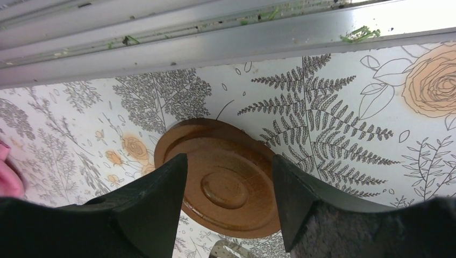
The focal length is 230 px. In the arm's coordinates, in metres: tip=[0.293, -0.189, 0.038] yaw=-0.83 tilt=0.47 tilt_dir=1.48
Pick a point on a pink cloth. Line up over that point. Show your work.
Pink cloth: at (12, 185)
Going straight down, the gripper lands at: (239, 141)
Error right in the image ≈ -0.341 m
Error up in the image ≈ -0.143 m
Image right, in the arm's axes = (cos(yaw), sin(yaw)) = (cos(-0.83), sin(-0.83)) = (0.675, -0.738)
Image up, in the arm's axes = (-sin(yaw), cos(yaw)) = (0.738, 0.675)
Move = error right × image right + error up × image up = -0.341 × (0.675, -0.738) + (-0.143) × (0.738, 0.675) = (-0.336, 0.155) m
Target = tip + move = (0.293, -0.189) + (-0.336, 0.155) = (-0.043, -0.034) m
Length of the move = √((-0.336)² + 0.155²) = 0.370 m
Lined up to begin with (within 0.02 m)? 0.370 ≥ 0.02, so no
